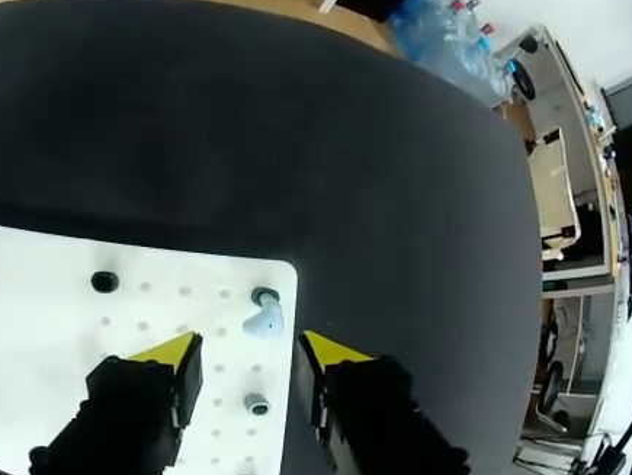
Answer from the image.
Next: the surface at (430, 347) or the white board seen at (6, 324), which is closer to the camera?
The white board seen at (6, 324)

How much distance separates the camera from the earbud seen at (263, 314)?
12.6 cm

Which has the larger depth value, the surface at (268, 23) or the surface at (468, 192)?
The surface at (468, 192)

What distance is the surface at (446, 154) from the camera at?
25.5 cm

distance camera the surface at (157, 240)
14.1 cm

